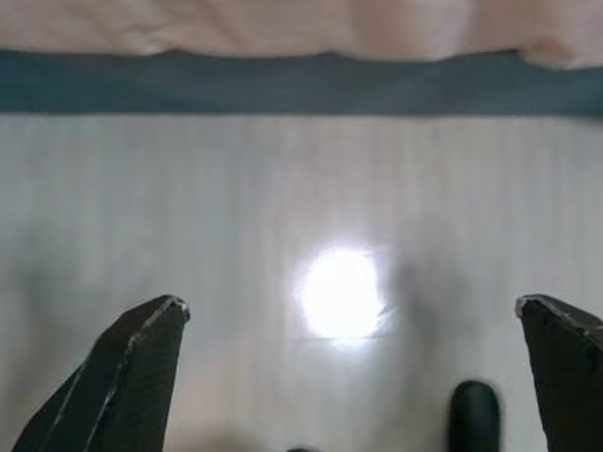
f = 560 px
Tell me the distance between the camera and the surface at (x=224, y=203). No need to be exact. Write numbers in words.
seven hundred twenty-five millimetres
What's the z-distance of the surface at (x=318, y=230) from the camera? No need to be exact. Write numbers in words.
seven hundred twenty-five millimetres
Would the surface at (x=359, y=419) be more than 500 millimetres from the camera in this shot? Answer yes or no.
yes
